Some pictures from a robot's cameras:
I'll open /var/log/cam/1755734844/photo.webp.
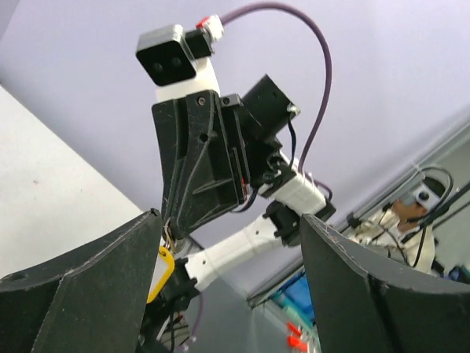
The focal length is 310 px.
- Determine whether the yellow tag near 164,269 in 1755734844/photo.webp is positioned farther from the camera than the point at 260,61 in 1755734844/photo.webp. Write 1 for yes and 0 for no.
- 0
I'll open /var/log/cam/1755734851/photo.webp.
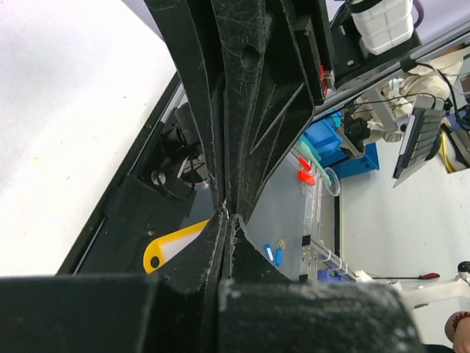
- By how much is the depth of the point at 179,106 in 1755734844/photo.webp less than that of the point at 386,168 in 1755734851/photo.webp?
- 236 cm.
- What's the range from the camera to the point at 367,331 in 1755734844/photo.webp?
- 7 cm.
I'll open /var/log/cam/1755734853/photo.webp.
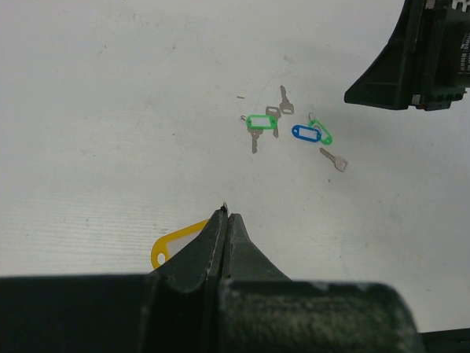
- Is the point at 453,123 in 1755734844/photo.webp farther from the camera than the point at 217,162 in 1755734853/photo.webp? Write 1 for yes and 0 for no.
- 1
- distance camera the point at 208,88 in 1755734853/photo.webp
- 46 cm.
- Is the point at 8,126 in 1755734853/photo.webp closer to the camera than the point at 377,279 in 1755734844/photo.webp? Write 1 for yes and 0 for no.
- 0
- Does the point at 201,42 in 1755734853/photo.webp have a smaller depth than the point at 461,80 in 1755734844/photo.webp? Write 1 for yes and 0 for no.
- 1
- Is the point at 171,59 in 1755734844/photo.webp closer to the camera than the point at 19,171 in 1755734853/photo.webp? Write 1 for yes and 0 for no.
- 1
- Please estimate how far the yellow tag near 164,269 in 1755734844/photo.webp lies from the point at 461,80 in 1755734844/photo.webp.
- 78 cm.
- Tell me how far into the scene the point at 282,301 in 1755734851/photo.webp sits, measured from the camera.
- 3 cm.
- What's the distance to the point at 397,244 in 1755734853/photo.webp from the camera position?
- 47 cm.
